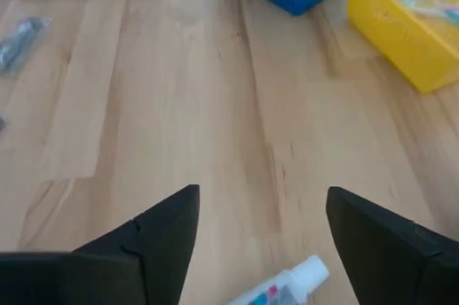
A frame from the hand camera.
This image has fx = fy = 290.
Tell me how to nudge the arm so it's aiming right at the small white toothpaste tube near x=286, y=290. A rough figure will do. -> 1 inch right and 3 inches down should do it.
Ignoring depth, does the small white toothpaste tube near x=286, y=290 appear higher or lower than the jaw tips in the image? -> The small white toothpaste tube near x=286, y=290 is lower in the image.
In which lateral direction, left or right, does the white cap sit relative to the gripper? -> Going by the photo, right.
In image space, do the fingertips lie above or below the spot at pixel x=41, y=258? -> In the image, the fingertips are above the spot at pixel x=41, y=258.
